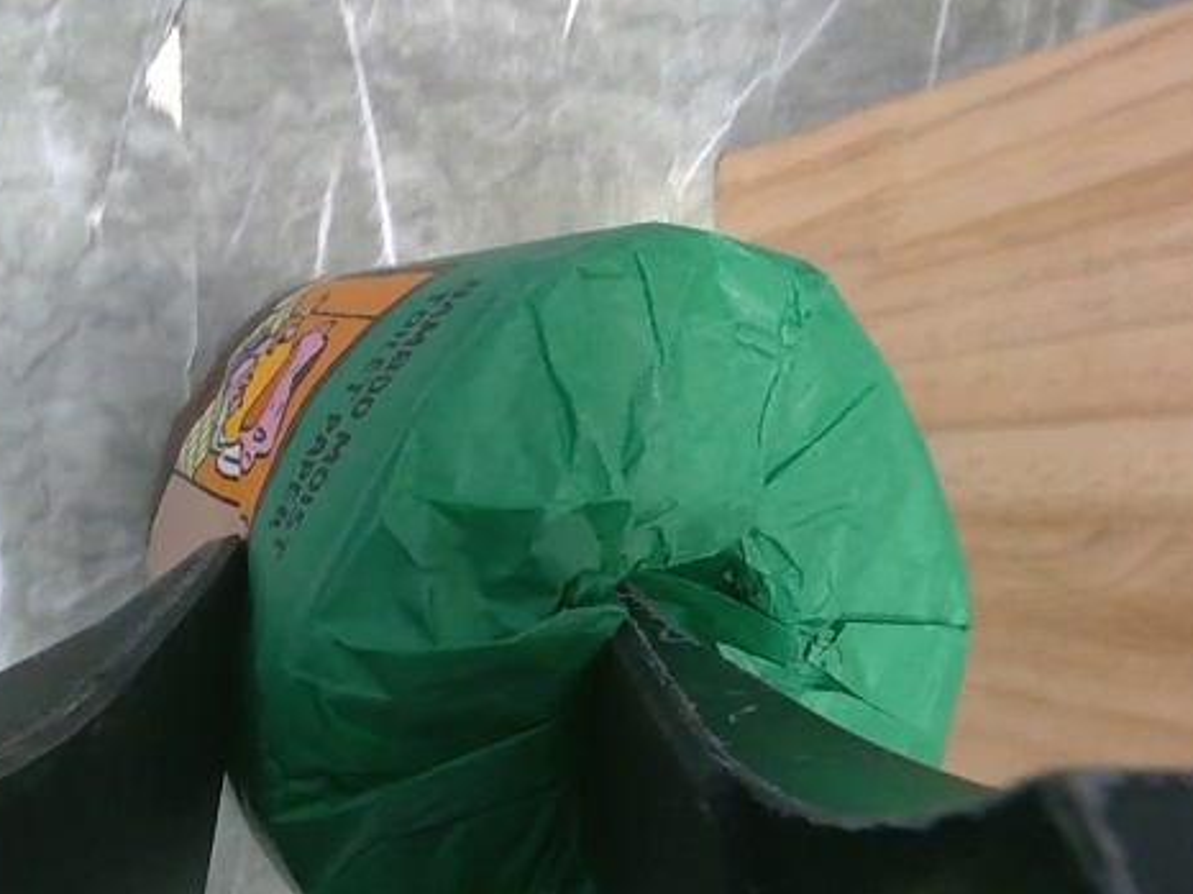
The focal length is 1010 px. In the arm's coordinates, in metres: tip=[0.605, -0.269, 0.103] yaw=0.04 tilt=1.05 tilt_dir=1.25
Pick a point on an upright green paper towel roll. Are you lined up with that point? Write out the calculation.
Upright green paper towel roll: at (582, 552)
Where the gripper would land if lowered vertically: (232, 553)
Error right in the image ≈ -0.003 m
Error up in the image ≈ 0.005 m
Image right, in the arm's axes = (cos(yaw), sin(yaw)) = (cos(0.04), sin(0.04)) = (0.999, 0.040)
Image up, in the arm's axes = (-sin(yaw), cos(yaw)) = (-0.040, 0.999)
Move = error right · image right + error up · image up = -0.003 · (0.999, 0.040) + 0.005 · (-0.040, 0.999) = (-0.003, 0.005) m
New position = tip + move = (0.605, -0.269) + (-0.003, 0.005) = (0.602, -0.264) m
Length of the move = √((-0.003)² + 0.005²) = 0.006 m
Lined up (within 0.02 m)? 0.006 < 0.02, so yes
